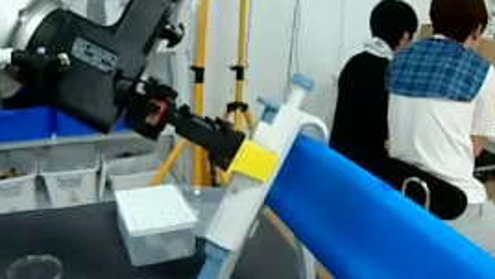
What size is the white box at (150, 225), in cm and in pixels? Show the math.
True size ~ 10.8 cm
Opposite edges: (121, 230), (194, 218)
Size in the image = sqrt((194 - 121)**2 + (230 - 218)**2) = 74 px
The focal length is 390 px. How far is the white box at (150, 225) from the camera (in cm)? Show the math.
Distance from the camera = focal length * true size / size in the image = 390 * 10.8 / 74 = 56.9 cm
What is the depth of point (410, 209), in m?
0.195
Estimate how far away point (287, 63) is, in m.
2.594
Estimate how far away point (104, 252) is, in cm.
59.0
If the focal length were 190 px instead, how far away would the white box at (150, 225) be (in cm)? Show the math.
Distance from the camera = focal length * true size / size in the image = 190 * 10.8 / 74 = 27.7 cm
